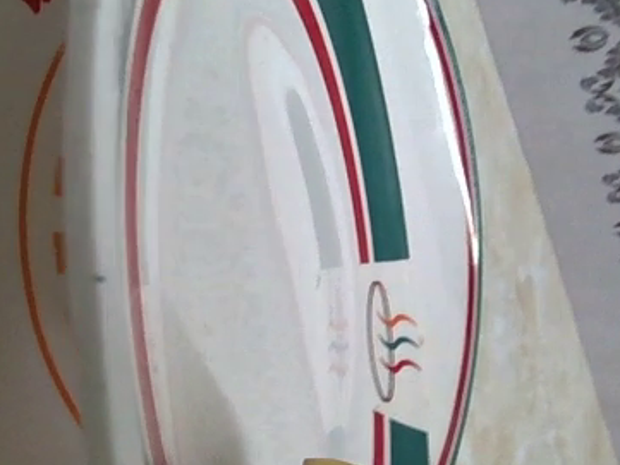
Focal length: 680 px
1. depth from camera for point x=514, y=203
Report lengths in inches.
Approx. 14.1 inches
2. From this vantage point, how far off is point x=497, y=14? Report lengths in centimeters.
Approx. 32.2 centimeters
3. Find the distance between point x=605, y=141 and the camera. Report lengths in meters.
Approx. 0.352 meters
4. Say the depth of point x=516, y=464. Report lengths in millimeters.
Approx. 356 millimeters
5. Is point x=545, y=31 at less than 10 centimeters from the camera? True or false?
False
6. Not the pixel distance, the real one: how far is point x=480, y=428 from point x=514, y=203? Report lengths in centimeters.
Approx. 11.6 centimeters
